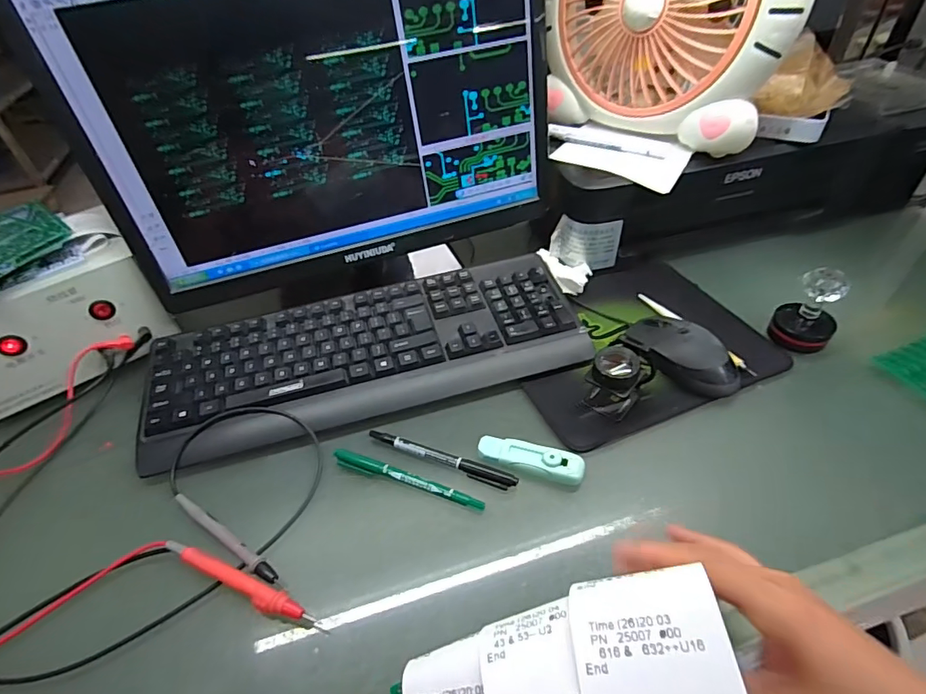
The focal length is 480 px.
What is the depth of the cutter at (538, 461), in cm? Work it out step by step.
Edge pixels: (477, 446), (584, 474)
Physical span across the view ≈ 9.3 cm
Span in the image = √((584 - 477)² + (474 - 446)²) = 111 px
Depth = focal length × physical span / span in the image = 480 × 9.3 / 111 = 40.2 cm
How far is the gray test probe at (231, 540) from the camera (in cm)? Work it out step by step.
Edge pixels: (174, 497), (279, 583)
Physical span across the view ≈ 10.8 cm
Span in the image = √((279 - 174)² + (583 - 497)²) = 136 px
Depth = focal length × physical span / span in the image = 480 × 10.8 / 136 = 38.1 cm
